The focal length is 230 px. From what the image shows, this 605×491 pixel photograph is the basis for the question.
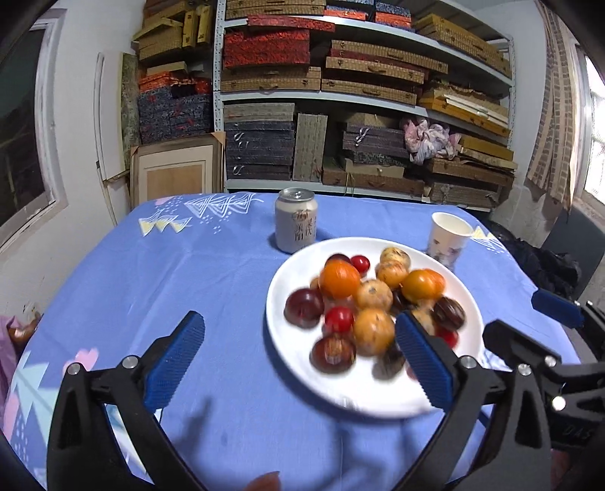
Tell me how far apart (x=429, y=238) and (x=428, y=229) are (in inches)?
5.45

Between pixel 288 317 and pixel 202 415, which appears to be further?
pixel 288 317

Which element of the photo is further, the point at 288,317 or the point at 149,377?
the point at 288,317

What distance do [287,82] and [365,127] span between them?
47.6cm

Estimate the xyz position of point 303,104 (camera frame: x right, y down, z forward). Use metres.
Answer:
(0.026, -0.801, 1.118)

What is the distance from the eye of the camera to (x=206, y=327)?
23.7cm

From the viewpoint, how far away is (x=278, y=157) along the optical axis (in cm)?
123.0

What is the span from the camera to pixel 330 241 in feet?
1.076

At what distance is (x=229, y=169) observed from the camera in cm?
126.5

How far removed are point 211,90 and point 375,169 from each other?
1.069 m

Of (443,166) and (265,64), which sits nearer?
(265,64)

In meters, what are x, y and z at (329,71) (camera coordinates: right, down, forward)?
(0.163, -0.930, 0.952)

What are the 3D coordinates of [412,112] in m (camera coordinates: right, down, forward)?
(0.627, -0.751, 1.011)

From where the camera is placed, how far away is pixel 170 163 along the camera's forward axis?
111.2cm

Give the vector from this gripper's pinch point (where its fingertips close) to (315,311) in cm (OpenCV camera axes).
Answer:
(1.7, 2.8, 9.6)

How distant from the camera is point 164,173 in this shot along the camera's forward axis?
1127 millimetres

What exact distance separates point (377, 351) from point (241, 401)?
0.441 feet

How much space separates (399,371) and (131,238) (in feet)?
1.591

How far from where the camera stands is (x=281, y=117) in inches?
43.55

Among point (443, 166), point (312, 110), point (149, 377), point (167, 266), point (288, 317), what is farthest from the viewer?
point (312, 110)

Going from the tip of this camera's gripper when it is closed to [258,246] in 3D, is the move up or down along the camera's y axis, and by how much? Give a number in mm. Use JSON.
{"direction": "up", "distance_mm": 39}

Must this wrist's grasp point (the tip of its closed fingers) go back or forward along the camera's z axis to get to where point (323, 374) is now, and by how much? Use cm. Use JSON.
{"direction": "forward", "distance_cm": 5.5}

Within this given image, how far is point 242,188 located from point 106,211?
34.62 inches

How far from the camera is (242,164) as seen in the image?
125.3cm

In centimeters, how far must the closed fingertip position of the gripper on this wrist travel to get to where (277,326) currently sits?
8.8

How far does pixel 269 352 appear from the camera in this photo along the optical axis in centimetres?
21.8

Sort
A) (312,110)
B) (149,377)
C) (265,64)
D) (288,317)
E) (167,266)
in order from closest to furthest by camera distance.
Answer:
(149,377)
(288,317)
(167,266)
(265,64)
(312,110)
